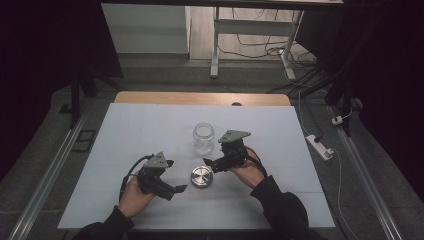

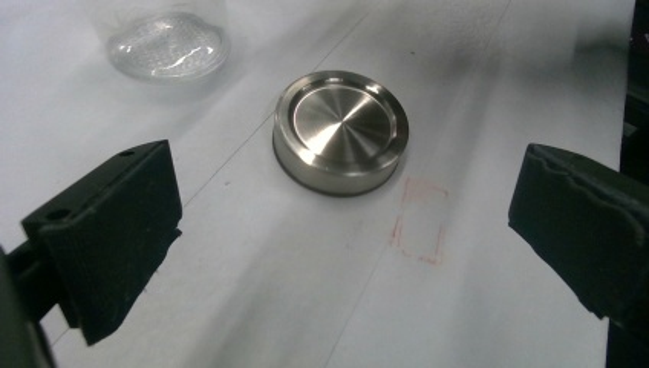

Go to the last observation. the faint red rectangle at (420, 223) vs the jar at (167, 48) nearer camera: The faint red rectangle
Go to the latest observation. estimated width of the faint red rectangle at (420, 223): 2 centimetres
